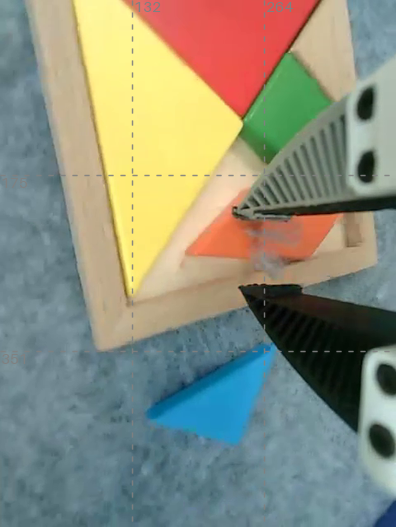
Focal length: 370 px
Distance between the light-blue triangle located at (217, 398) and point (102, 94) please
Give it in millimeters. 98
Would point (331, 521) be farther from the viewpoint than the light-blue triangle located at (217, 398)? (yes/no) yes
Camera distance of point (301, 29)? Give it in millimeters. 139
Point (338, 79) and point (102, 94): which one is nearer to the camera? point (102, 94)
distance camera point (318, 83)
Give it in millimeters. 144
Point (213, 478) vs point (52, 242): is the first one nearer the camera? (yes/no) no
